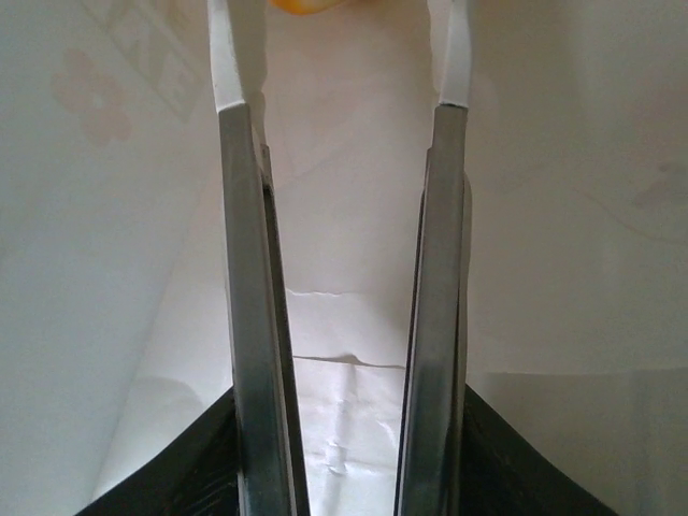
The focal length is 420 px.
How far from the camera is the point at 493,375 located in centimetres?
18.8

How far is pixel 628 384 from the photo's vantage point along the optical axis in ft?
0.539

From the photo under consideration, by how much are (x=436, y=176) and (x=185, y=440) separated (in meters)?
0.066

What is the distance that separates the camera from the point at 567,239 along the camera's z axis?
172mm

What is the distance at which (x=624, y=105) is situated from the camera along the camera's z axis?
162 millimetres

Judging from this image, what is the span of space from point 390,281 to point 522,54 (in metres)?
0.116

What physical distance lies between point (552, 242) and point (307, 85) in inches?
5.74

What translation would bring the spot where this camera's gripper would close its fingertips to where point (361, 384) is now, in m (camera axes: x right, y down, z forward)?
(0.008, 0.034, 0.122)

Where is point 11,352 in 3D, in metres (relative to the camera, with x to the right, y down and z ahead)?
(-0.303, 0.088, 0.380)

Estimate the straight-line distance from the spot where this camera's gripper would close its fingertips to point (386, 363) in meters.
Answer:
0.119

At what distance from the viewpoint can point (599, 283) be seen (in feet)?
0.550

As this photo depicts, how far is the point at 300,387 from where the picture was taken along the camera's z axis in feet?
0.774

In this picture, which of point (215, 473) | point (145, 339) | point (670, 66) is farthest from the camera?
point (145, 339)

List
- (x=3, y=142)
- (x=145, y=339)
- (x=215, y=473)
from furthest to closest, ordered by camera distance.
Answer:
(x=3, y=142) → (x=145, y=339) → (x=215, y=473)

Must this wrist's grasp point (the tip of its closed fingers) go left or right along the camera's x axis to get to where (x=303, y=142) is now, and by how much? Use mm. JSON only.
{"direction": "left", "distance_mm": 23}

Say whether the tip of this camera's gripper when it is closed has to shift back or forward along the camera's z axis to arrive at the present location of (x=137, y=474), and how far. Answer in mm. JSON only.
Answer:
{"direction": "back", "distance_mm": 39}

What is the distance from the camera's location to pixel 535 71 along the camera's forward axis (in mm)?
175

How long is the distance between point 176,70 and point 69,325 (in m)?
0.219

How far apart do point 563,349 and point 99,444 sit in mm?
336

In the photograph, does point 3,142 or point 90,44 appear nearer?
point 90,44

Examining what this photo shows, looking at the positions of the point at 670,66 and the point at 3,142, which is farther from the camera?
the point at 3,142

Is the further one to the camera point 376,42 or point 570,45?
point 376,42

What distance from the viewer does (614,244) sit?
165mm

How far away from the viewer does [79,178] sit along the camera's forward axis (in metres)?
0.322

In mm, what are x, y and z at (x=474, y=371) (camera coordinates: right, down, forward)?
(59, 53, 191)

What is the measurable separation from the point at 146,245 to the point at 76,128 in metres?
0.119

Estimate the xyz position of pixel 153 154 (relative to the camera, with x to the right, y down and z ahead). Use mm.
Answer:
(-129, -68, 283)
